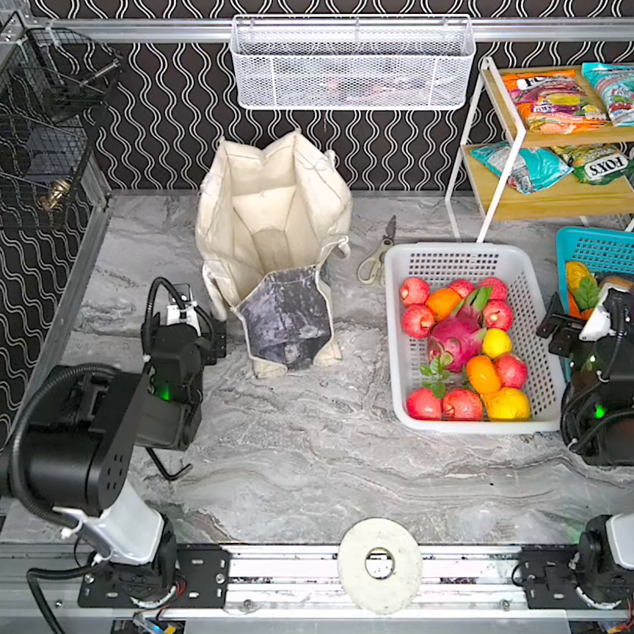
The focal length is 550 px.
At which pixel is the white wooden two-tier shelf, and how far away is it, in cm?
(580, 138), 83.8 cm
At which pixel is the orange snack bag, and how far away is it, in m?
(549, 103), 0.841 m
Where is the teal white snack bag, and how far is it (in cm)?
(534, 168), 101.0 cm
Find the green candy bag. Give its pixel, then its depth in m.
(595, 165), 1.019 m
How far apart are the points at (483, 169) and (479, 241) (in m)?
0.140
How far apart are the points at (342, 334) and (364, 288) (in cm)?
11.6
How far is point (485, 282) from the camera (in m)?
1.017
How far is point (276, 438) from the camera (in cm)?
88.8
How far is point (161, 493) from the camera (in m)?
0.833
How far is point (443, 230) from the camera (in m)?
1.166
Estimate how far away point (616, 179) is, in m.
1.009
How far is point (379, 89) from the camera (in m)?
0.912
